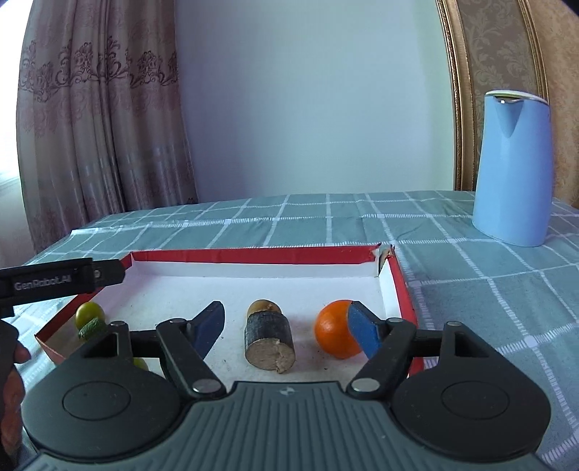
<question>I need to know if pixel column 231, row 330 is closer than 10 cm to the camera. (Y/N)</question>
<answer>N</answer>
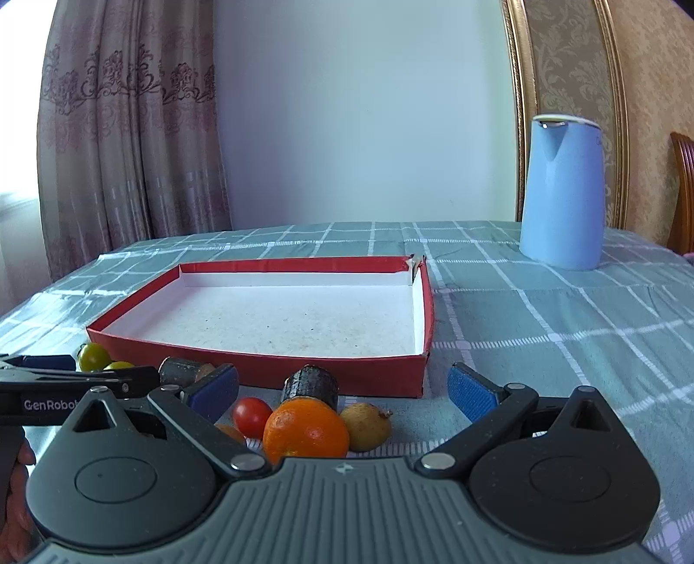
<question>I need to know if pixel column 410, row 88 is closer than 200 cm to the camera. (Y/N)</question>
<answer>Y</answer>
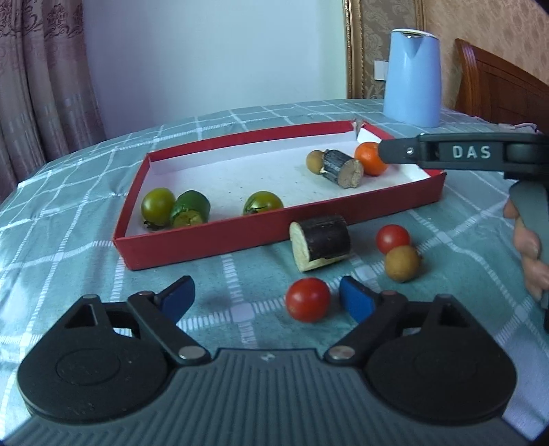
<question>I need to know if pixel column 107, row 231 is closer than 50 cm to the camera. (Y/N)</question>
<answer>Y</answer>
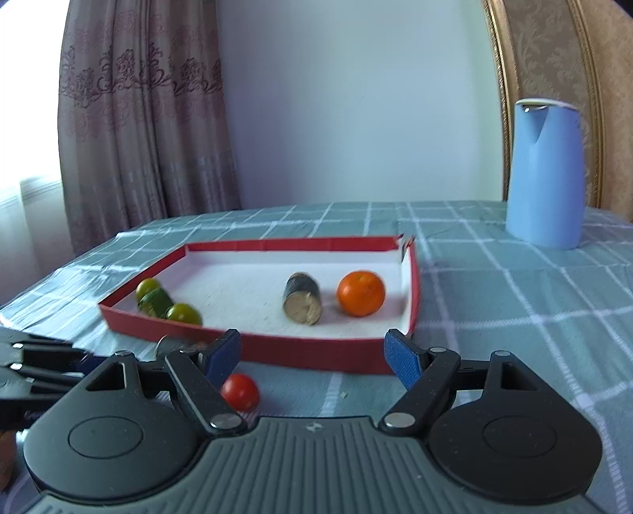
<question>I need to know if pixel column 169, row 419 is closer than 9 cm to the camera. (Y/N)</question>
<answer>Y</answer>
